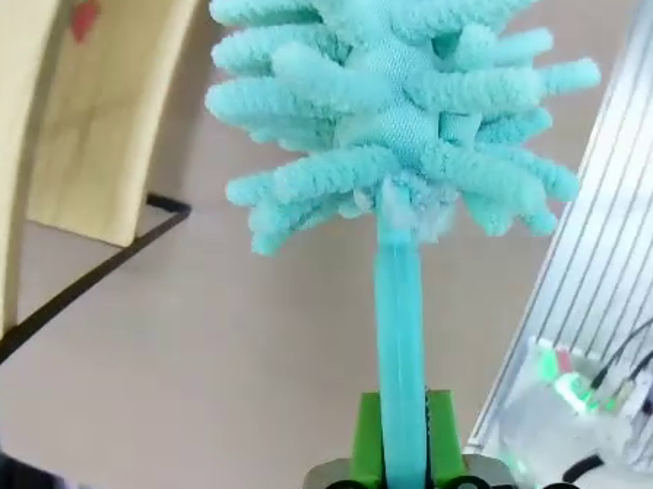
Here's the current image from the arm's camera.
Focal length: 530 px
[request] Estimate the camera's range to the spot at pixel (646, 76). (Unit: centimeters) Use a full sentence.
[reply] The spot at pixel (646, 76) is at a depth of 62.7 centimeters.
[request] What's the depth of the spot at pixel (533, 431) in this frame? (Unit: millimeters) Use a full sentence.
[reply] From where the picture was taken, the spot at pixel (533, 431) is about 666 millimeters away.
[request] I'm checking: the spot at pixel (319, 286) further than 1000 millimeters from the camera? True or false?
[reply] False
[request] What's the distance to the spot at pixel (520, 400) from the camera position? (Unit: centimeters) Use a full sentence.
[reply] From where the picture was taken, the spot at pixel (520, 400) is about 72.1 centimeters away.
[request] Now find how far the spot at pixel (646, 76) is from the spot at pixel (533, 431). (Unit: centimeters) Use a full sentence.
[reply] The Euclidean distance from the spot at pixel (533, 431) to the spot at pixel (646, 76) measures 53.1 centimeters.
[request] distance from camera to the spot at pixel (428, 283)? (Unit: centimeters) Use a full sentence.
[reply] The z-distance from the camera to the spot at pixel (428, 283) is 54.7 centimeters.
